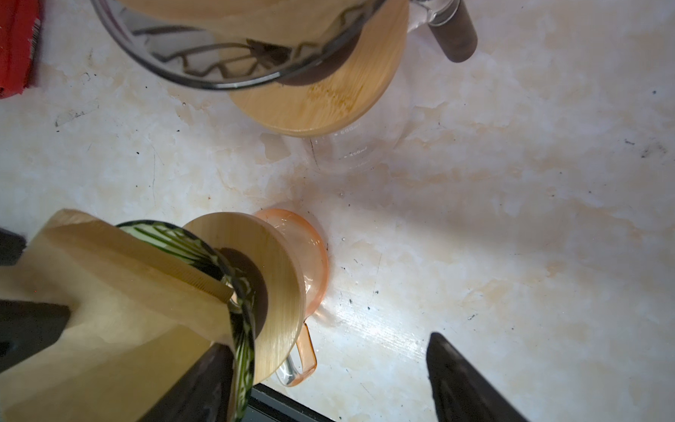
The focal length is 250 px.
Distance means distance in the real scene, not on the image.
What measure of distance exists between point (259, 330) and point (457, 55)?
0.221 metres

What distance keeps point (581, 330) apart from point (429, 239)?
13.1 centimetres

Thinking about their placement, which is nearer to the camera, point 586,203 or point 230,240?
point 230,240

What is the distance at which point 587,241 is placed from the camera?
0.688 feet

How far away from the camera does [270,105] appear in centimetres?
12.3

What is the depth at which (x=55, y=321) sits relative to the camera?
9.7cm

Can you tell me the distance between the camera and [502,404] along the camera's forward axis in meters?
0.064

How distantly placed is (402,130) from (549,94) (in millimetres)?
118

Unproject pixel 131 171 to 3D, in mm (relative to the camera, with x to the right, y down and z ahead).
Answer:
(-235, -42, 281)

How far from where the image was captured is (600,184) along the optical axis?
0.681ft

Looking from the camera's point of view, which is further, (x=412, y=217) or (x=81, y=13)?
(x=81, y=13)

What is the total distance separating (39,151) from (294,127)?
400mm

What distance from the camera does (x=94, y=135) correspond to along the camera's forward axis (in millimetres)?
289

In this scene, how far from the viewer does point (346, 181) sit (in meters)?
0.241

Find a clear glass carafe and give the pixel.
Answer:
[349,153]

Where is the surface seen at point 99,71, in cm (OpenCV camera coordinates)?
(-28.3, -15.5, 28.7)

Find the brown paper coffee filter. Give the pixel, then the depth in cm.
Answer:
[113,303], 10.2 cm

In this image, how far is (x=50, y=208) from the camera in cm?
30.2

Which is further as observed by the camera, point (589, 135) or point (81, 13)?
point (81, 13)
